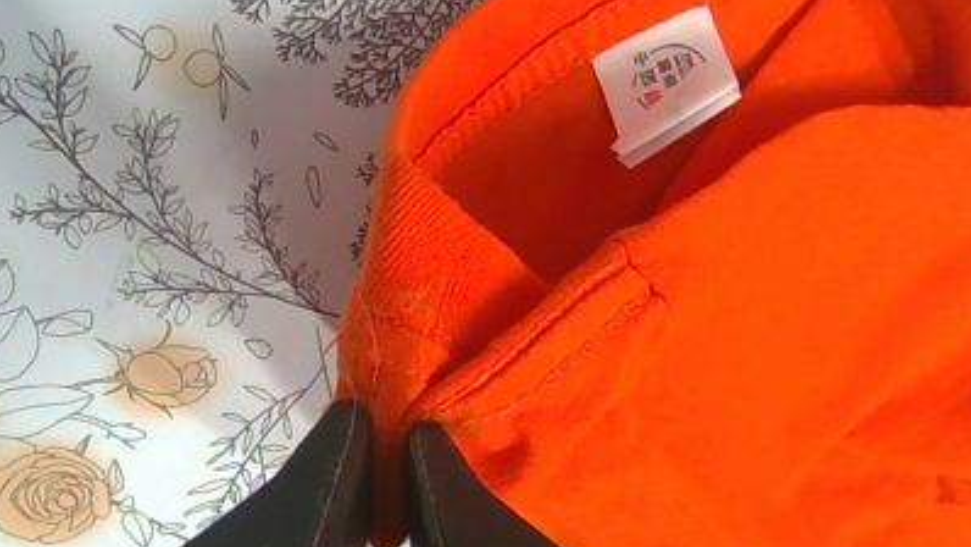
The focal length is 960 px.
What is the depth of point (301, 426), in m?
0.224
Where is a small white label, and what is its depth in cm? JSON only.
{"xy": [667, 81], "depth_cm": 19.5}
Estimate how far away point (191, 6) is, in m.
0.170
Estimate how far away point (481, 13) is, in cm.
17.5
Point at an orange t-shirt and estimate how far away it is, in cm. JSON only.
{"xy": [862, 340], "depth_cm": 25.4}
